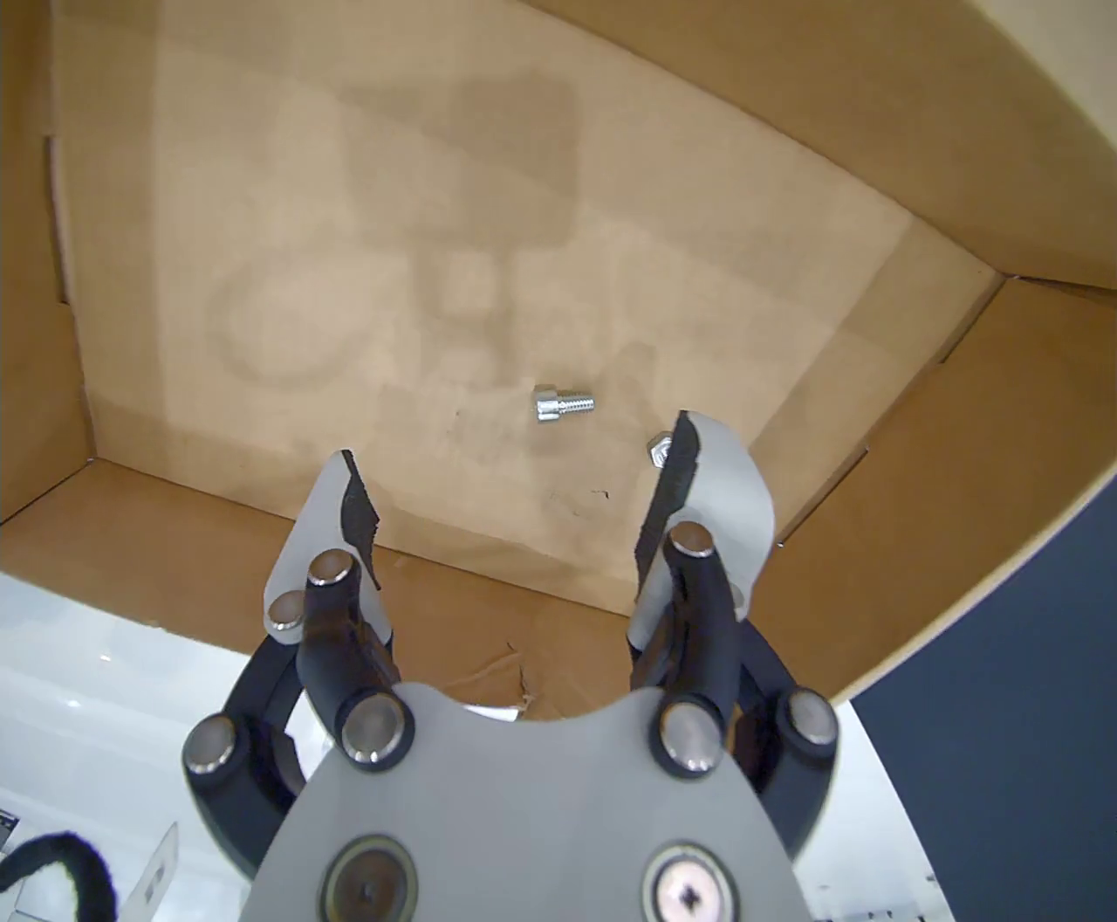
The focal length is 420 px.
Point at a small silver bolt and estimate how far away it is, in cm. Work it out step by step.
Pixel: (565, 408)
Edges: (534, 405), (594, 405)
Size in the image = 594 − 534 = 60 px
Physical size ≈ 2.2 cm
Depth = focal length × physical size / size in the image = 420 × 2.2 / 60 = 15.4 cm
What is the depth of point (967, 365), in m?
0.13
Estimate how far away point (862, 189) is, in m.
0.12
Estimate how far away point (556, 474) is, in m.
0.17
